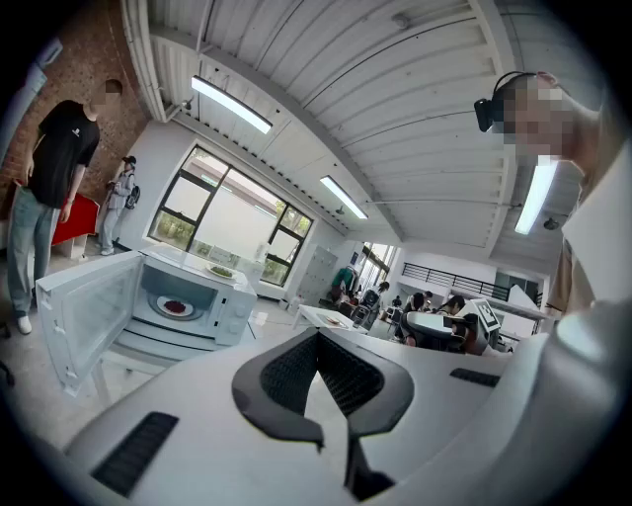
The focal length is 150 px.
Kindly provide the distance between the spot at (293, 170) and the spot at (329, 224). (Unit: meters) Around 2.113 m.
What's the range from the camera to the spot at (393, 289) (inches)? Around 284.6 in.
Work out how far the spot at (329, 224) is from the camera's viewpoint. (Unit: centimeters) Around 464.9 cm.
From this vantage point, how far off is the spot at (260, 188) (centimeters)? Around 350.3 cm.
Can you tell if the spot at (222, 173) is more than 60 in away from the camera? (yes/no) Yes.
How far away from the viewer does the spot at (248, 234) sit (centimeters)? Around 356.2 cm.
